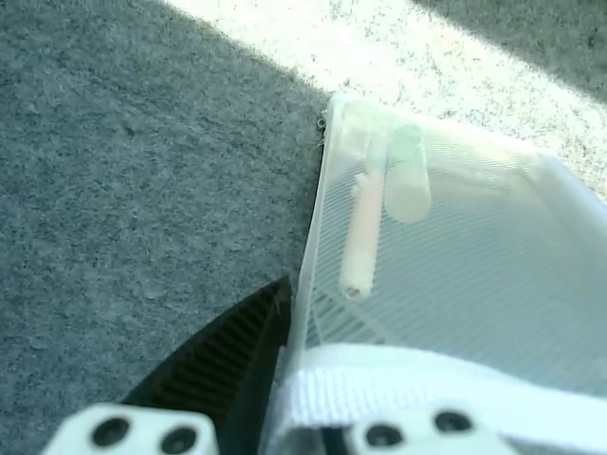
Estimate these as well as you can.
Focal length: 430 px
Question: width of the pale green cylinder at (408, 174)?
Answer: 1.8 centimeters

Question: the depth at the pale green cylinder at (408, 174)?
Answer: 18.6 centimeters

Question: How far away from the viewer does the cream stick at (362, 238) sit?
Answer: 16.8 centimeters

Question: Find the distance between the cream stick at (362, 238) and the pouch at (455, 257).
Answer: 4.3 centimeters

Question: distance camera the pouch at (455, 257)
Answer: 18.0 centimeters

